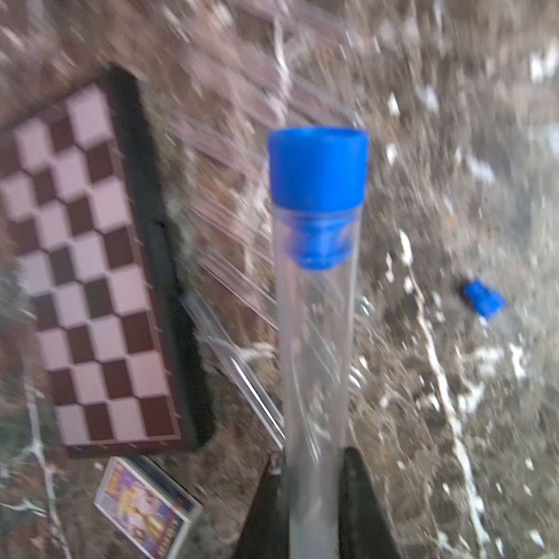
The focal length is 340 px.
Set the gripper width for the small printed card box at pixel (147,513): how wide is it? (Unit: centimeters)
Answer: roughly 9.1 centimeters
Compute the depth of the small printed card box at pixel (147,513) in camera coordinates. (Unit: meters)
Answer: Maybe 0.288 meters.
